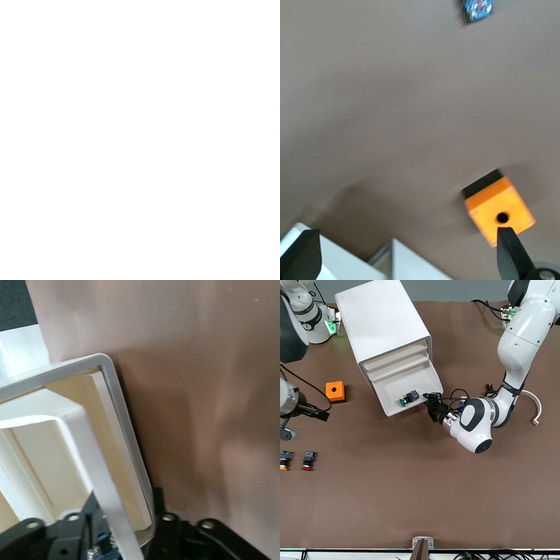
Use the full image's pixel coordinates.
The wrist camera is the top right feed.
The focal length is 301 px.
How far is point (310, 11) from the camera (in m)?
0.392
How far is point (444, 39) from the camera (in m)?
0.419
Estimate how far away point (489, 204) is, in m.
0.436
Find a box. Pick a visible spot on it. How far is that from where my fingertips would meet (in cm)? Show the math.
Where the fingertips would meet: at (408, 233), depth ≈ 16.4 cm
Box: at (498, 208), depth ≈ 43.8 cm
Ahead = object depth - fingertip depth = 43.8 - 16.4 = 27.4 cm
Right of the fingertips ≈ 11.3 cm
Down from the fingertips ≈ 6.3 cm
Total distance = sqrt(ahead^2 + right^2 + down^2) = sqrt(27.4^2 + 11.3^2 + 6.3^2) = 30.3 cm
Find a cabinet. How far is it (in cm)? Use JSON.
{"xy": [372, 278], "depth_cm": 41.4}
